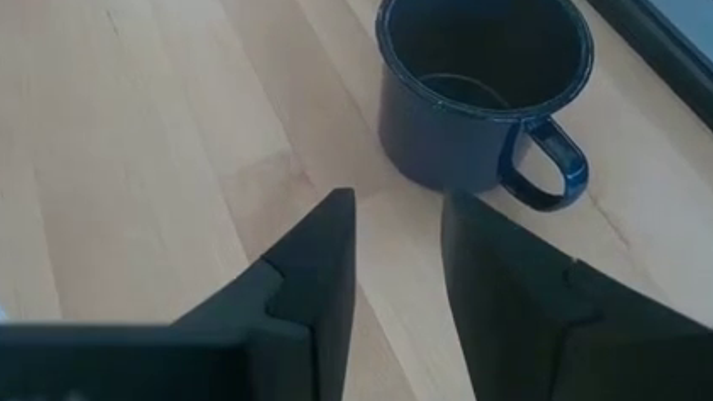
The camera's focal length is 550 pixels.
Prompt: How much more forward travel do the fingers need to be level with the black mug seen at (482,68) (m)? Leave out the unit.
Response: 0.231

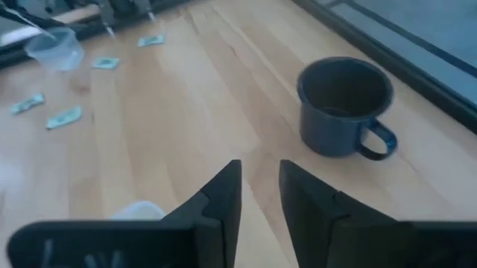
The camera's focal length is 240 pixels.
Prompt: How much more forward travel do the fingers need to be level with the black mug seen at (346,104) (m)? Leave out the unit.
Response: 0.235

